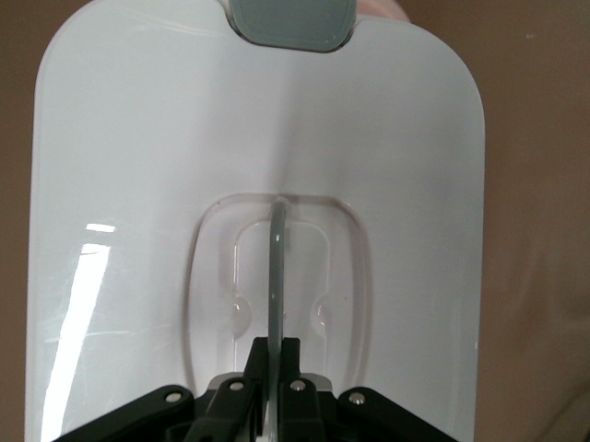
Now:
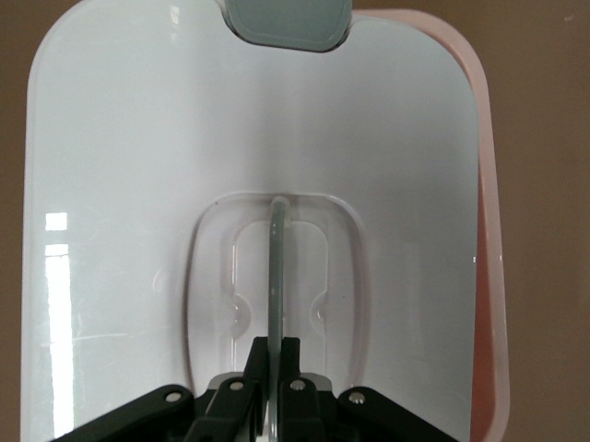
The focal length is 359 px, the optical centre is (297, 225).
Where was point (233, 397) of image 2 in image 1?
on the gripper
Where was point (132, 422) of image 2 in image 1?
on the gripper
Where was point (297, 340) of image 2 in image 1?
on the gripper
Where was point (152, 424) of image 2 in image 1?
on the gripper
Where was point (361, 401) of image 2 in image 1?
on the gripper
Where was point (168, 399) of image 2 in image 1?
on the gripper
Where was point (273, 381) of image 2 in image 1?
on the gripper
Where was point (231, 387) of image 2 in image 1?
on the gripper
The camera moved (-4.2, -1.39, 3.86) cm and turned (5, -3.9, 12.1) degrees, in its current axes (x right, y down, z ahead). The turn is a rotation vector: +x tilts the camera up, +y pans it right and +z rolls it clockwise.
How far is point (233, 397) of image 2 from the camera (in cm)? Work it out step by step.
Same point in image 1: it moves with the camera, so can't triangulate
Depth by eye ≈ 11.1 cm
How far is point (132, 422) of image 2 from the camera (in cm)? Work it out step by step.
Same point in image 1: it moves with the camera, so can't triangulate
Depth by eye ≈ 9.7 cm
